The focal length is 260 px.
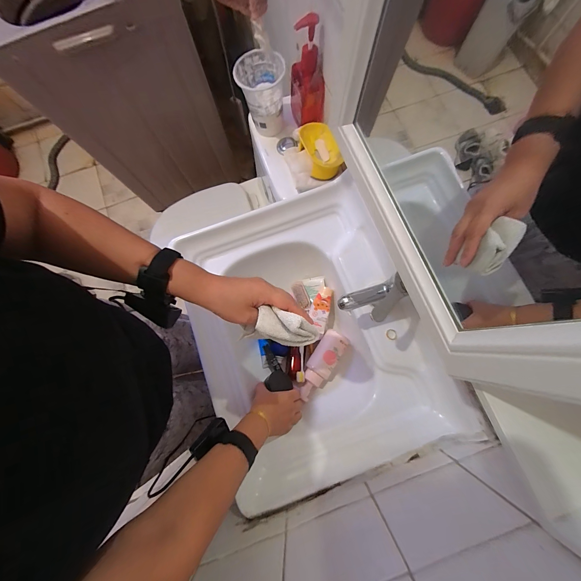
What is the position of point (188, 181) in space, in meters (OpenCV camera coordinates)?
(-0.500, -0.532, 1.267)

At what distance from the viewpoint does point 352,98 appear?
0.281 meters

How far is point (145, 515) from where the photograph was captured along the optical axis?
29.8 cm

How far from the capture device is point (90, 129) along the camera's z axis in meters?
0.893

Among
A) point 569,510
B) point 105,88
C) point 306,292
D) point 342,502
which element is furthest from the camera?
point 105,88

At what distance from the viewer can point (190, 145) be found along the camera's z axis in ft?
3.930

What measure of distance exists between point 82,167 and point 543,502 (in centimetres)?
233.4

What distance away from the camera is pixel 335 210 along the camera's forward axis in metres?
0.644

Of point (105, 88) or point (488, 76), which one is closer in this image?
point (105, 88)

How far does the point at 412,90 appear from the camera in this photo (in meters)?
1.670

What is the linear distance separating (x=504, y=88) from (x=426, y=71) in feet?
1.778

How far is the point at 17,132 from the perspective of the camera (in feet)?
5.929

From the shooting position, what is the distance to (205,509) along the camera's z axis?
12.03 inches

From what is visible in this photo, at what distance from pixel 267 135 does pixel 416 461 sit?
85.4 centimetres

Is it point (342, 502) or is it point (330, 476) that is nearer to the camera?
point (342, 502)

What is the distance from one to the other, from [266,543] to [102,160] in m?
1.309

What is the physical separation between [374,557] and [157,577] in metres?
0.248

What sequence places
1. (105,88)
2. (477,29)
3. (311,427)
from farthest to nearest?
(477,29), (105,88), (311,427)

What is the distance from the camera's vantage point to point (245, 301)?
1.110ft

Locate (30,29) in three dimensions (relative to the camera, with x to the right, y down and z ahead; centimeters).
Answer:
(-62.2, -62.5, 62.2)

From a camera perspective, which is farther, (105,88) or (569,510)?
(105,88)

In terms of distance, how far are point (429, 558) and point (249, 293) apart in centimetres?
36.9

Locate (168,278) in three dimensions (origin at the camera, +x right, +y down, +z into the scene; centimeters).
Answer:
(-15.1, -1.4, 32.3)
